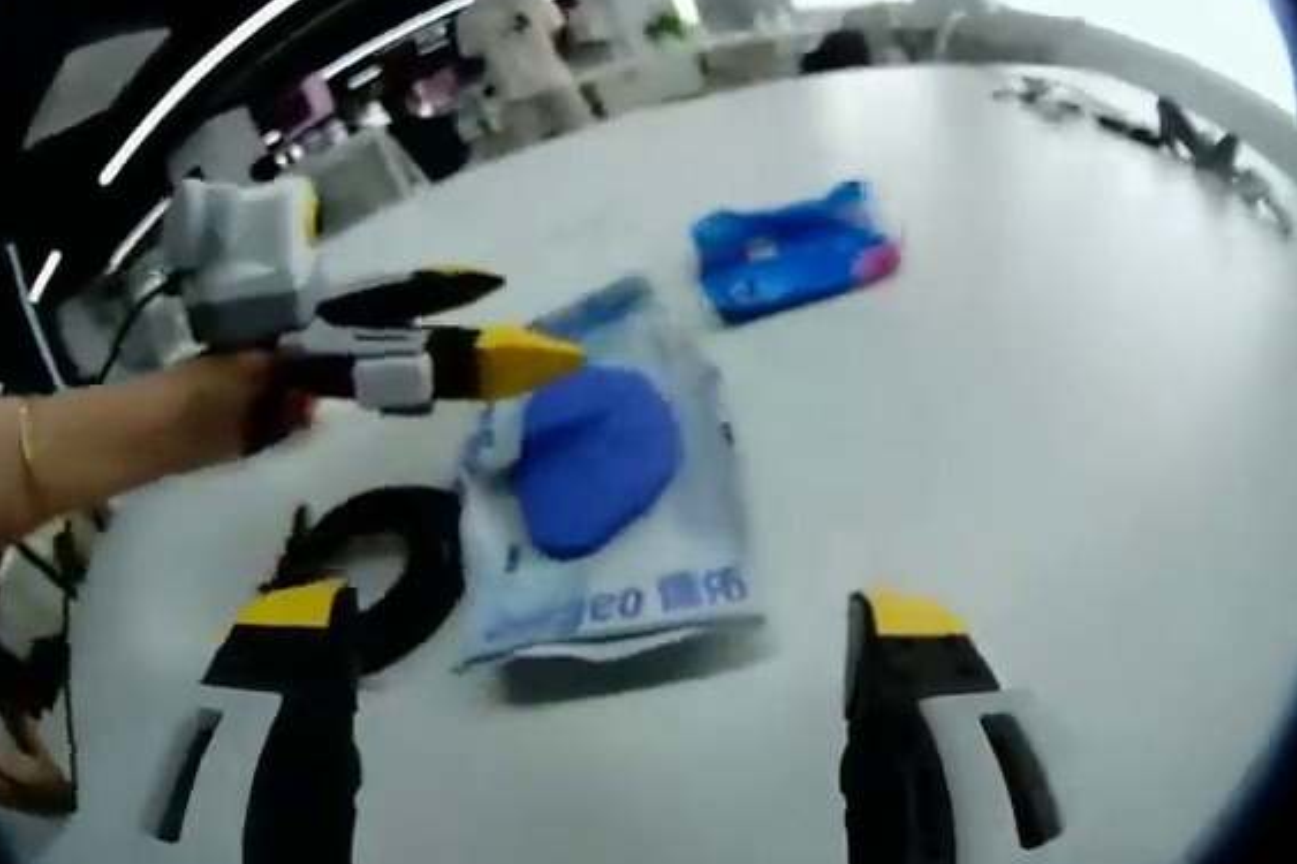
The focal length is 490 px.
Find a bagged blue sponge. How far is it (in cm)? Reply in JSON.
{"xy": [597, 448], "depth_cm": 21.2}
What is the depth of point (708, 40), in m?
2.586
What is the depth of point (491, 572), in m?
0.180
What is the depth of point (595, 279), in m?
0.361
